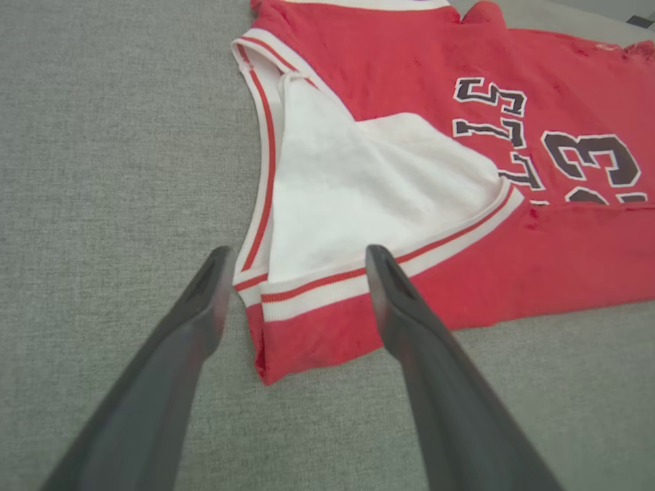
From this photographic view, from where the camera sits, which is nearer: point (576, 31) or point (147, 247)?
point (147, 247)

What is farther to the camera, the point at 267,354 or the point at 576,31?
the point at 576,31

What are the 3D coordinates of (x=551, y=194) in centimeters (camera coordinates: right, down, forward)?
(14.7, -3.4, 23.3)

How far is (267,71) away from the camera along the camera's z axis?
200 millimetres

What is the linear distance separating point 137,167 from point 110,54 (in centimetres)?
8.1

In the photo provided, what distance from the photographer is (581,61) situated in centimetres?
32.7

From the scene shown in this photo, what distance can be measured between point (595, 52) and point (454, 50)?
0.20 metres

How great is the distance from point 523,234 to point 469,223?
5.5cm

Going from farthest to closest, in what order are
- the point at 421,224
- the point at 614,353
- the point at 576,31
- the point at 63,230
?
the point at 576,31 → the point at 614,353 → the point at 421,224 → the point at 63,230

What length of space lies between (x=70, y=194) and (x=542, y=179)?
281 millimetres

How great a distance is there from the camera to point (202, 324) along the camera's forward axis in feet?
0.25

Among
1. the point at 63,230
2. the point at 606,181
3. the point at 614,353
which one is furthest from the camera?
the point at 606,181

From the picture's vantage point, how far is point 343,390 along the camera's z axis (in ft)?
0.52

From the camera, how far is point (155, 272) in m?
0.14

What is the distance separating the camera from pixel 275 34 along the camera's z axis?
199mm

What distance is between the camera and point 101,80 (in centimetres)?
16.6

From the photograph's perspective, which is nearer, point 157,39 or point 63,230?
point 63,230

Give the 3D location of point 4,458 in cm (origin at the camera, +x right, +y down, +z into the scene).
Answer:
(-12.3, 8.3, 11.0)

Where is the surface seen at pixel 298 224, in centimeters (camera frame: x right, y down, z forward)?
(-1.4, -1.0, 15.6)

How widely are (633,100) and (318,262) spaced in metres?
0.36

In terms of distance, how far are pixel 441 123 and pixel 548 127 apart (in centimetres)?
10.0

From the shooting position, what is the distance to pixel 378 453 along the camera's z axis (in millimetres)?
156

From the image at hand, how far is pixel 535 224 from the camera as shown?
0.712 feet
